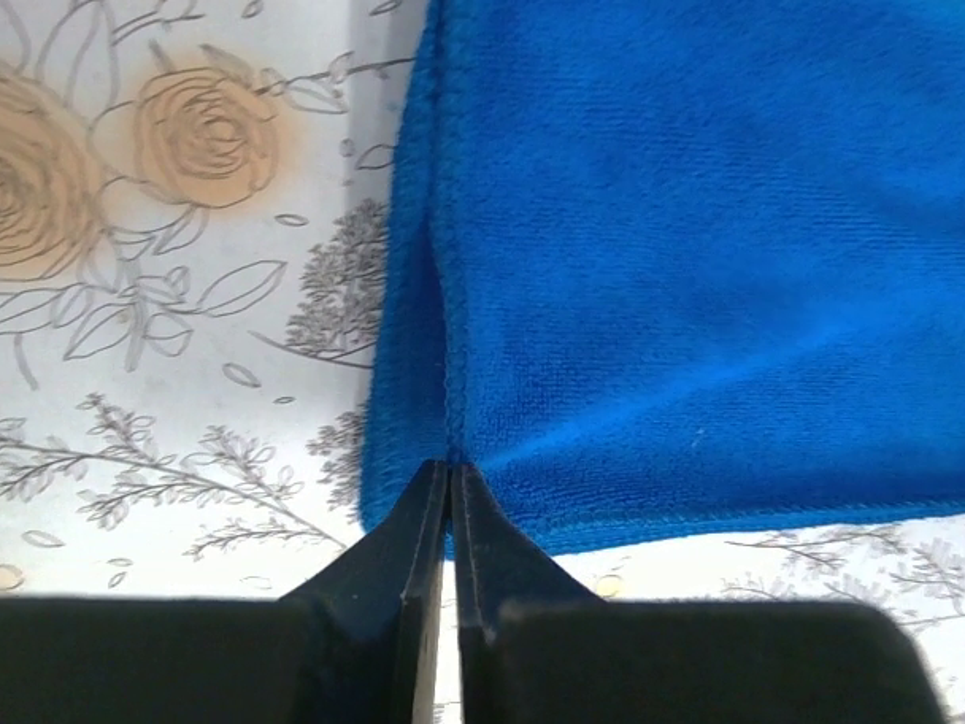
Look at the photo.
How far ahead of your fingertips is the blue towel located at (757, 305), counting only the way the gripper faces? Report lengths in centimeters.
4.4 centimeters.
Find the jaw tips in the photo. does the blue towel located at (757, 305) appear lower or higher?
Higher.
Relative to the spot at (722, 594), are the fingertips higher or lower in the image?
Higher.
